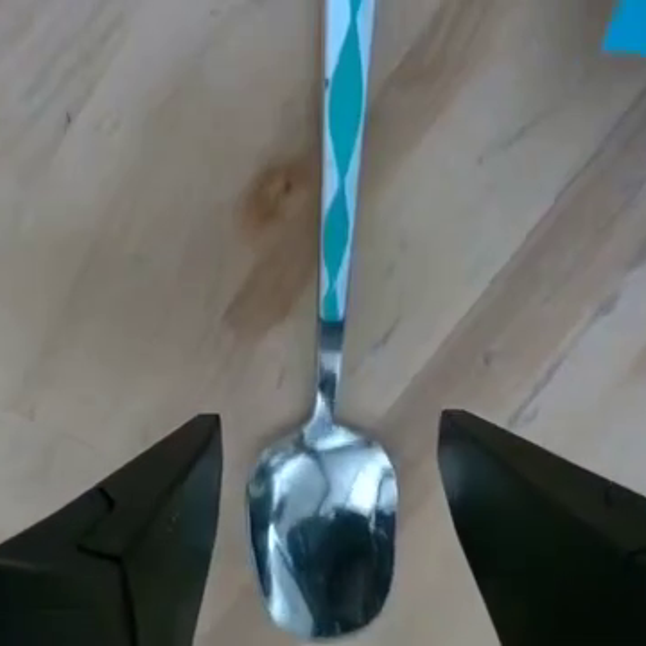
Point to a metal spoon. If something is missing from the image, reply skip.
[320, 528]
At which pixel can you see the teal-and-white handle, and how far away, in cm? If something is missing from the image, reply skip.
[341, 162], 11.3 centimeters
